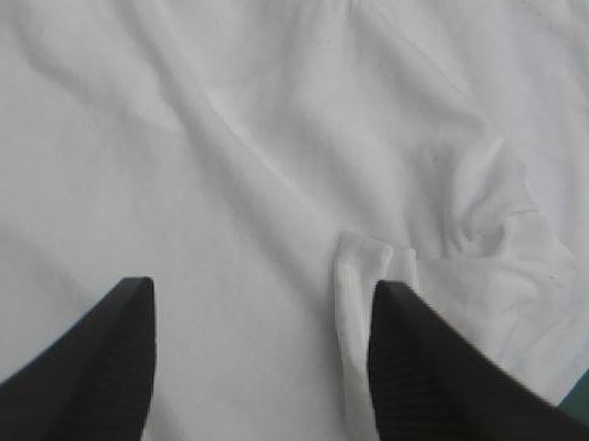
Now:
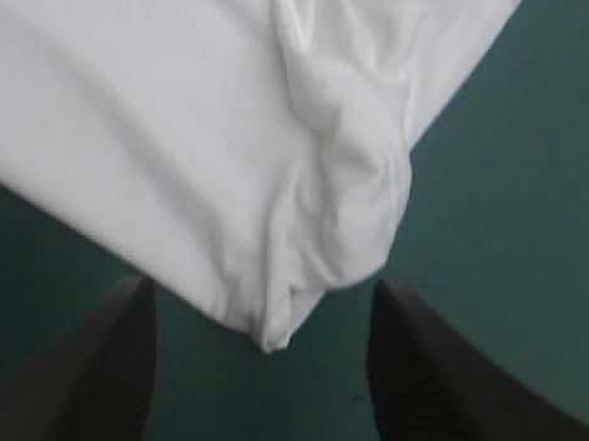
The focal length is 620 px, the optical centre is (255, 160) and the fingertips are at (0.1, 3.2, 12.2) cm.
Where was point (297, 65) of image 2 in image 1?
[356, 385]
